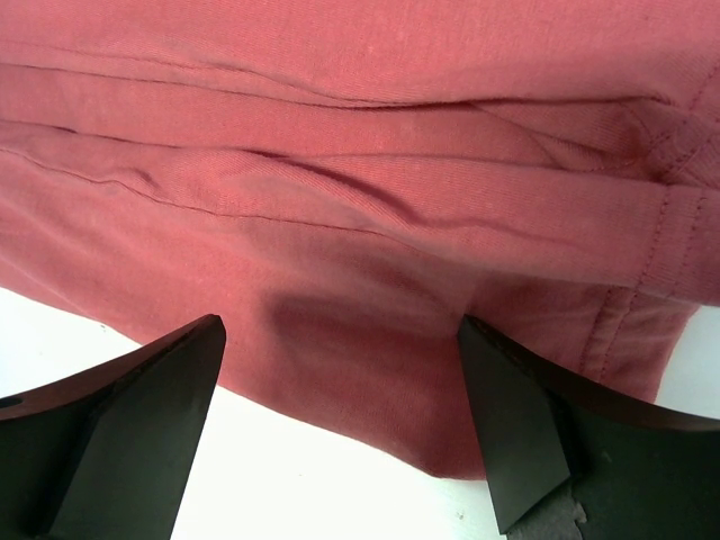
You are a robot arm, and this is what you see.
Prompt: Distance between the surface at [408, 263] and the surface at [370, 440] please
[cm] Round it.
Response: about 7 cm

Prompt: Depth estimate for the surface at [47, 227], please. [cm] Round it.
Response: about 20 cm

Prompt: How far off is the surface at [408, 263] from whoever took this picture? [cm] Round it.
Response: about 14 cm

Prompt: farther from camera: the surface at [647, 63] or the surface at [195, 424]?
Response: the surface at [195, 424]

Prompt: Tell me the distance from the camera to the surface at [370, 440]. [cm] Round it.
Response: about 16 cm

